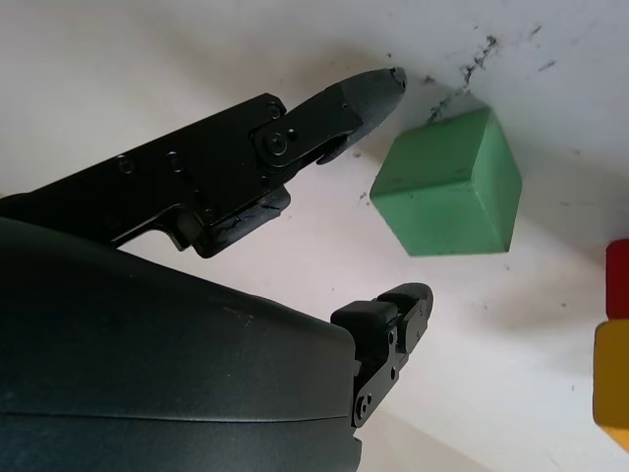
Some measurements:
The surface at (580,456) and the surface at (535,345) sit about 0.261 metres from each other.
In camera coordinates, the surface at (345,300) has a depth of 0.400 metres.
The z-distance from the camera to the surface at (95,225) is 0.070 metres.
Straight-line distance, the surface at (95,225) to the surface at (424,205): 0.126 metres.
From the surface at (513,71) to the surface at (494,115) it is 0.020 metres.
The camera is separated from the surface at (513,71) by 0.152 metres.
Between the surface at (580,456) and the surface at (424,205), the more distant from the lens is the surface at (580,456).
